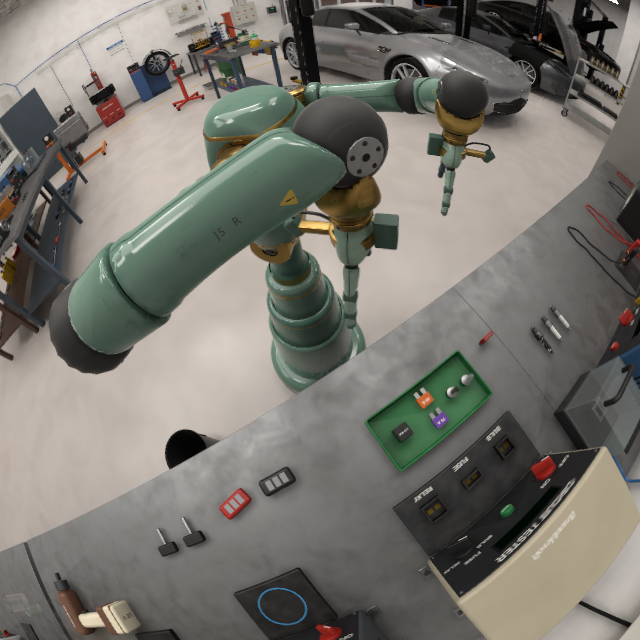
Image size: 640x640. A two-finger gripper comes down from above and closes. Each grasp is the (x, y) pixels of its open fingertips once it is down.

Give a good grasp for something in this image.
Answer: [[389, 440], [411, 425]]

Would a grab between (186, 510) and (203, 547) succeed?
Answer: Yes

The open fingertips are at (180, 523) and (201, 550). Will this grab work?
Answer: Yes

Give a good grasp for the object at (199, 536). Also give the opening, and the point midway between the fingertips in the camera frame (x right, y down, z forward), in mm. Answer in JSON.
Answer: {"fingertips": [[180, 543], [206, 525]], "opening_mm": 88, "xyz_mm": [-260, 441, 444]}

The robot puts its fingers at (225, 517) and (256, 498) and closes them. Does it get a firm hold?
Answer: Yes

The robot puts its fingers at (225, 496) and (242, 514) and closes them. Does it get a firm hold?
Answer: Yes

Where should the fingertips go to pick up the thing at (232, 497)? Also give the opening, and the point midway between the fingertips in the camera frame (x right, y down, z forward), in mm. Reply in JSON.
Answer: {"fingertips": [[226, 492], [246, 514]], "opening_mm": 59, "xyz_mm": [-162, 357, 472]}

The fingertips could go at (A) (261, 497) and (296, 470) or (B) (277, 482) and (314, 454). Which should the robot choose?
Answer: A

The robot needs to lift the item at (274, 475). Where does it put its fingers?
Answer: [[268, 468], [284, 495]]

